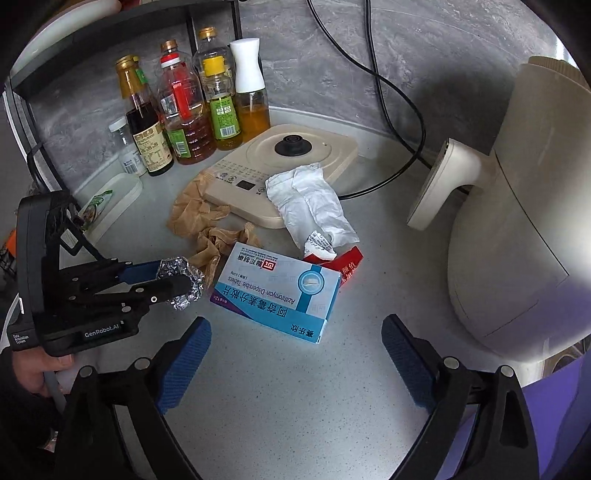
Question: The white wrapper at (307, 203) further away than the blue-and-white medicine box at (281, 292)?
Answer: Yep

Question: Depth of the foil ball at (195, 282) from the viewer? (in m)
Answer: ~0.190 metres

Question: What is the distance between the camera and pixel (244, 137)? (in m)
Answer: ~0.385 metres

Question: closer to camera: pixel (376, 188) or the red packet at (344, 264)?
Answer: The red packet at (344, 264)

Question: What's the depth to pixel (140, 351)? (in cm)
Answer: ~18.1 centimetres

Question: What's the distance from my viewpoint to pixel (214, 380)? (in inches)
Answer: ~6.7 inches

